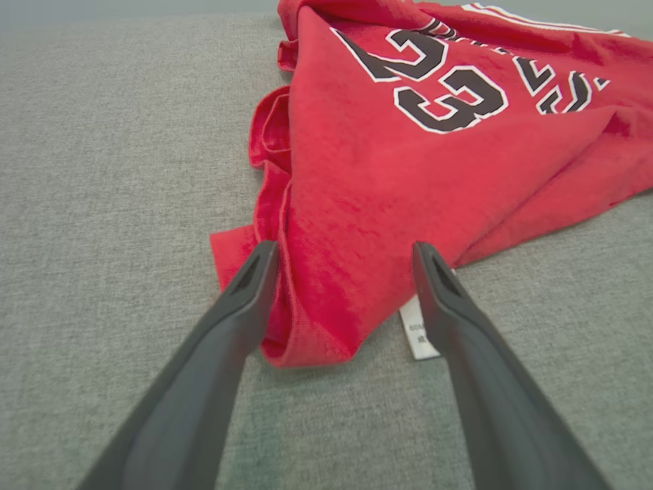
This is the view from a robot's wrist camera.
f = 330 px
the surface at 130,389 range from camera	4.3 inches
more distant of the surface at 72,246 / the surface at 145,177	the surface at 145,177
depth of the surface at 432,209	5.2 inches
lens-to-surface at 34,314 distance	4.8 inches
depth reading for the surface at 61,309	4.8 inches
camera range to the surface at 615,327	4.9 inches
dist the surface at 72,246 to the surface at 145,177	1.7 inches
